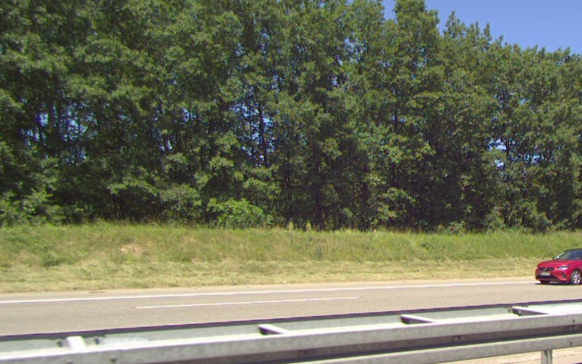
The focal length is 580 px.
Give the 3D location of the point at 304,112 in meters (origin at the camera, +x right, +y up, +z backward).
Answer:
(1.01, 4.46, -39.61)

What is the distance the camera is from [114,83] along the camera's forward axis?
34.6 m

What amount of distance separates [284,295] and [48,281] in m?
9.73

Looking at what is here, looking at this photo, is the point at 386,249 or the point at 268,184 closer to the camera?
the point at 386,249

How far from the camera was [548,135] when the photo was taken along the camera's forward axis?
47.6 metres

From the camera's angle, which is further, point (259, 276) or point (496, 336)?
point (259, 276)

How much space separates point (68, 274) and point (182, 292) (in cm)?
640

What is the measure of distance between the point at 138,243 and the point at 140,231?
851 mm

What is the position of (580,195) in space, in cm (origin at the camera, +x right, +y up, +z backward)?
(2763, -115, -5249)

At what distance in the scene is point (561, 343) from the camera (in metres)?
4.73

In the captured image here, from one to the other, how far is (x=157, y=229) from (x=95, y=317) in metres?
14.9

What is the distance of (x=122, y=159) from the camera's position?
36.0 meters

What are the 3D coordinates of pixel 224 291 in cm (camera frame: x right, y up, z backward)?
(-195, -317, -1775)

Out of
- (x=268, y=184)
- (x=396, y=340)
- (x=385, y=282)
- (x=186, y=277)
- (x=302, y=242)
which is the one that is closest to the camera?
(x=396, y=340)

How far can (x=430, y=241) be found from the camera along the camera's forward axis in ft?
100

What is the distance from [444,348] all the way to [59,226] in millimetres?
22982

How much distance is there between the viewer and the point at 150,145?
3796 centimetres

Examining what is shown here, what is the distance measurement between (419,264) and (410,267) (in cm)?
63

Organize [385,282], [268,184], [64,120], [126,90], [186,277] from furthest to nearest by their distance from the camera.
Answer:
[64,120]
[268,184]
[126,90]
[186,277]
[385,282]

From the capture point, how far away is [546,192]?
49.6 meters

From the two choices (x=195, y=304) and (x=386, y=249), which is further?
(x=386, y=249)

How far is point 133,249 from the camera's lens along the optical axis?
24.5 m

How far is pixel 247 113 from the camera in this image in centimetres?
4592
